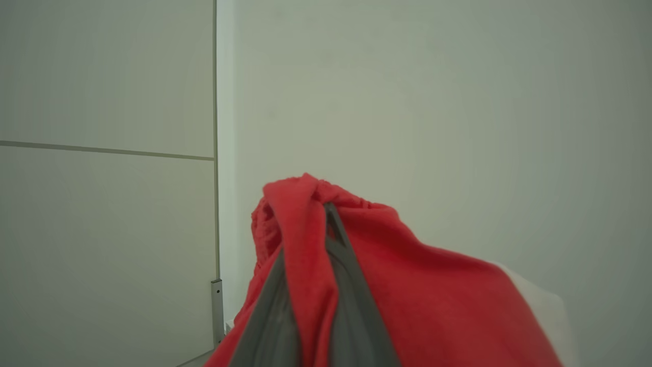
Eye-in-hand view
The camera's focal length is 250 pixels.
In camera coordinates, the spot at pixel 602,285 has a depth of 11.6 in.
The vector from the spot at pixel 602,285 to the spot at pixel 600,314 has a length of 1.5 in.
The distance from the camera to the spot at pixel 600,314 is 11.7 in.
